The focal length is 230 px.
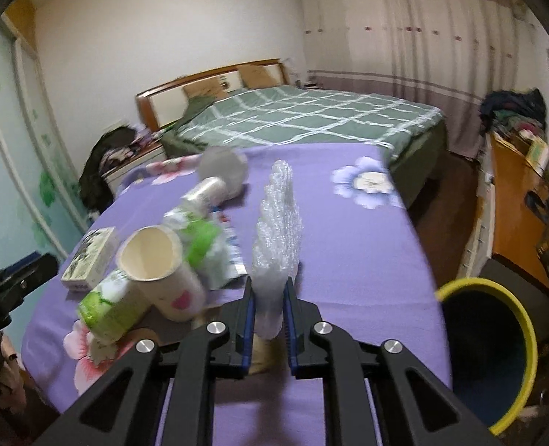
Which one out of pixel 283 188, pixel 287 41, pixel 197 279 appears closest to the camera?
pixel 283 188

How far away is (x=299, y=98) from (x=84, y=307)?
2.272 m

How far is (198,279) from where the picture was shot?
224 millimetres

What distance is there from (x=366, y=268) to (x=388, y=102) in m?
1.966

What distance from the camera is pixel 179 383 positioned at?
4.7 cm

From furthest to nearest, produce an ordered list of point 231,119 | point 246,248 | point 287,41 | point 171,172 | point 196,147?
point 287,41 > point 231,119 > point 196,147 > point 171,172 > point 246,248

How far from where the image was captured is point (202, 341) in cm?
6.7

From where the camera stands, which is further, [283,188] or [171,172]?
[171,172]

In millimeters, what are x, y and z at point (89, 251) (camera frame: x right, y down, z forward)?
(-297, 45, 276)

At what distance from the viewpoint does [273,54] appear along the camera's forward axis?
246.0cm

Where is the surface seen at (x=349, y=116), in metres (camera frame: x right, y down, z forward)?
(0.477, -0.677, 1.285)

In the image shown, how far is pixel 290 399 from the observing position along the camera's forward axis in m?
0.141

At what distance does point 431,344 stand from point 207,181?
14.20 inches

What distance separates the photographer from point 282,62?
8.364ft

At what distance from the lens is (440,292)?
0.229 meters

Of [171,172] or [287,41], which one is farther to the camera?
[287,41]

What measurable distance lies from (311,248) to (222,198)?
16.8cm

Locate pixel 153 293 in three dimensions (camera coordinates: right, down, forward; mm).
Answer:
(-102, 59, 166)

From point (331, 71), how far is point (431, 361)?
3514 millimetres

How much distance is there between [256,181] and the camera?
0.407 m

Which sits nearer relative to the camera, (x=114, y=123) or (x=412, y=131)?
(x=412, y=131)

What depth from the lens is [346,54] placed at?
2.365 metres

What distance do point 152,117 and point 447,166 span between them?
307.2 cm
